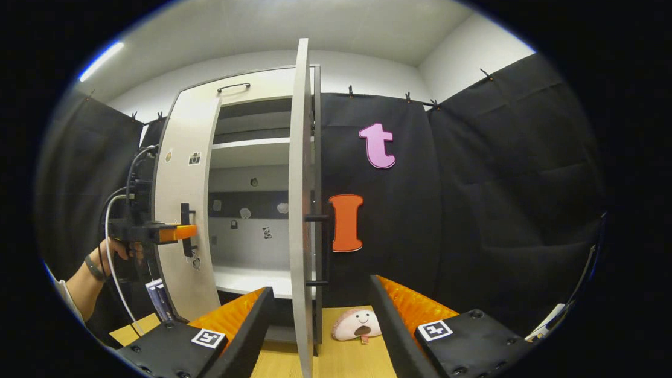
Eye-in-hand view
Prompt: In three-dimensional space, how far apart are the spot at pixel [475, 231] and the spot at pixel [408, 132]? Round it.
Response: 39 cm

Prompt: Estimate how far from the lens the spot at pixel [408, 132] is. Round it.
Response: 56 cm

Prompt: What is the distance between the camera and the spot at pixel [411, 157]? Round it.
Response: 55 cm

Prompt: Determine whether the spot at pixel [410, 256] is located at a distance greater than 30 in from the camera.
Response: no

